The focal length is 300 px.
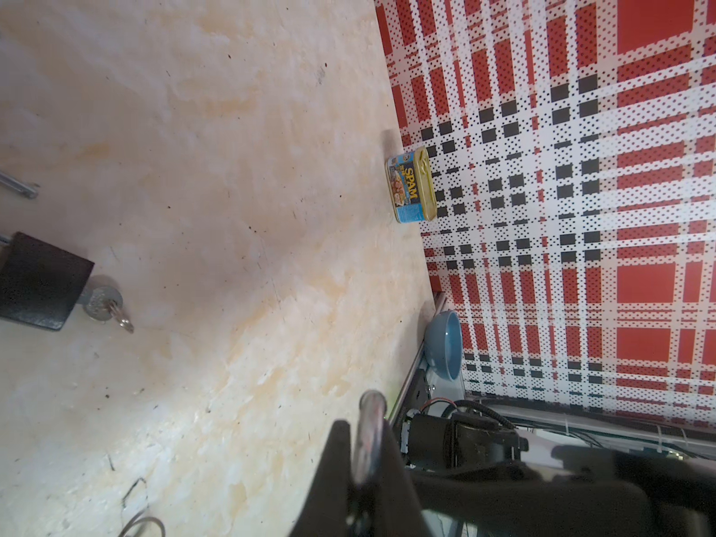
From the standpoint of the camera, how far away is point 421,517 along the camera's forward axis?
0.060 m

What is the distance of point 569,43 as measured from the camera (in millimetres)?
417

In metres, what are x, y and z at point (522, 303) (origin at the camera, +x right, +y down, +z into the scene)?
(0.326, 0.065, 0.599)

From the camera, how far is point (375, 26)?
0.442 metres

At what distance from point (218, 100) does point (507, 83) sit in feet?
1.455

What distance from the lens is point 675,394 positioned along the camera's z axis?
1.786 ft

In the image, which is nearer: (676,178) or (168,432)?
(168,432)

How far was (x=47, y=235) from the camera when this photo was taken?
13.8 centimetres

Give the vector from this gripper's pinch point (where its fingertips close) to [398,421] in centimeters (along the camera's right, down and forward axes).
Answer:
(5.6, 14.7, 32.5)

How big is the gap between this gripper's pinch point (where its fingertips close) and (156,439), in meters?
0.142

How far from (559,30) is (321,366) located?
522 mm

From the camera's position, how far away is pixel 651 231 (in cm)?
46.3

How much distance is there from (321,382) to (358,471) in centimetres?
23.1

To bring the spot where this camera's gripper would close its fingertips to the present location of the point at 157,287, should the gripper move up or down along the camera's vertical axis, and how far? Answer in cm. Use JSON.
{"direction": "up", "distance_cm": 4.0}

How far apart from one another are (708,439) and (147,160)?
0.886 m

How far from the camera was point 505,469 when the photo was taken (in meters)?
0.127

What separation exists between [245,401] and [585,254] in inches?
22.24

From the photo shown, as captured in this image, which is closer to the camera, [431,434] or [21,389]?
[21,389]

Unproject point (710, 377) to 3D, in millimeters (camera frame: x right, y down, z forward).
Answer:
(595, 173, 509)

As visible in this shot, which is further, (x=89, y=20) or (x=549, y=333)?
(x=549, y=333)

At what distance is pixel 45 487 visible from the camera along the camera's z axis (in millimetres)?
133

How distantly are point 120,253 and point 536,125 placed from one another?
0.550 metres

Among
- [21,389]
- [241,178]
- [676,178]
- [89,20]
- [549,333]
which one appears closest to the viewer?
[21,389]

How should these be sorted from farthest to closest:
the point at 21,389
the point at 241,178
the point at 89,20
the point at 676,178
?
the point at 676,178, the point at 241,178, the point at 89,20, the point at 21,389

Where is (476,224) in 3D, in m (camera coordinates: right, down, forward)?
(0.226, -0.079, 0.576)

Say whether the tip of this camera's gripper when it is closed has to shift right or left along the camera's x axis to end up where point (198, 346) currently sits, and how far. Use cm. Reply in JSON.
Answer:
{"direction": "left", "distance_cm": 10.2}

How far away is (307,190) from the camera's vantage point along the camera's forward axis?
11.57 inches
